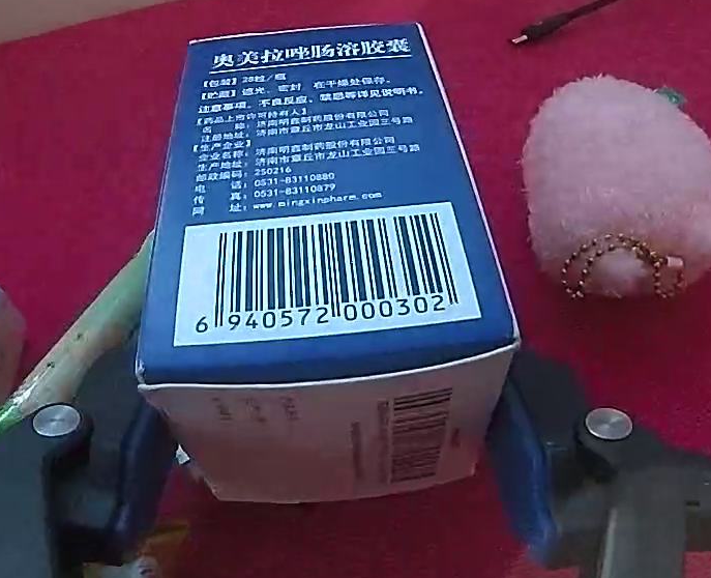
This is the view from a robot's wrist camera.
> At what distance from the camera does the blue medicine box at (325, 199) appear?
Approx. 9.9 cm.
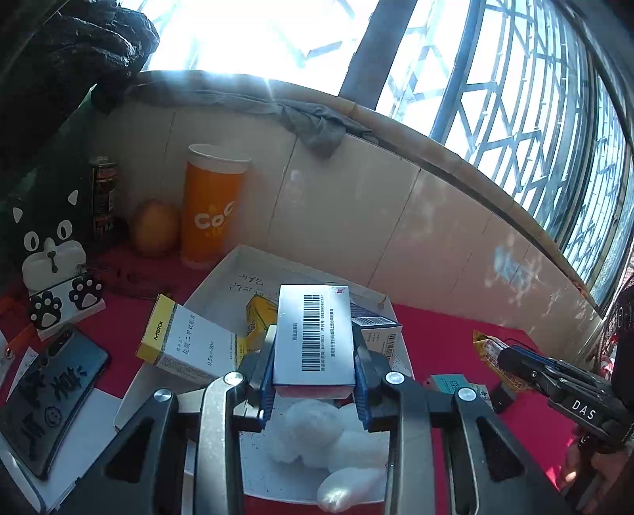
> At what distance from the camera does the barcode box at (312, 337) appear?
Approx. 10.0 cm.
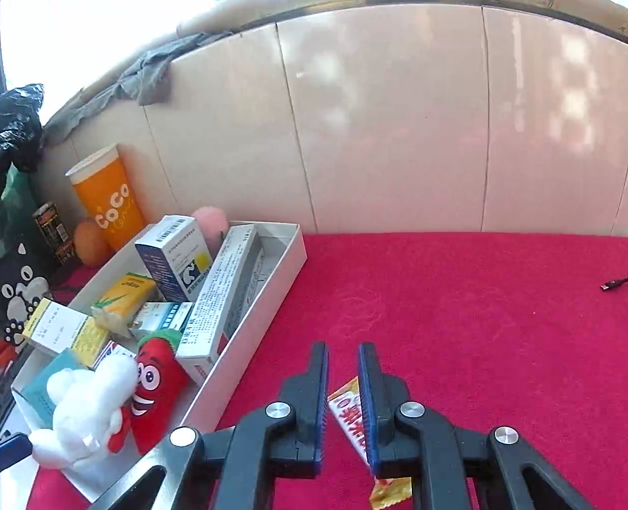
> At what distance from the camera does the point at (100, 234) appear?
Approx. 40.9 cm.
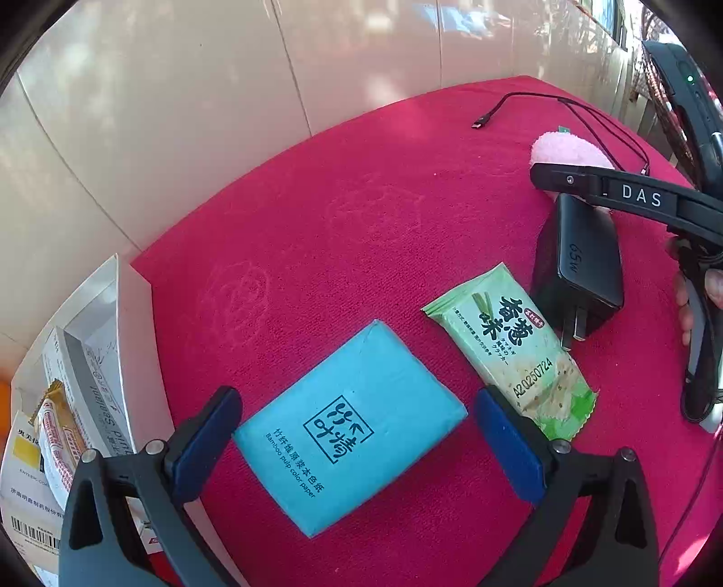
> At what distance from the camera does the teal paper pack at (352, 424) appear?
Approx. 8.8 cm.
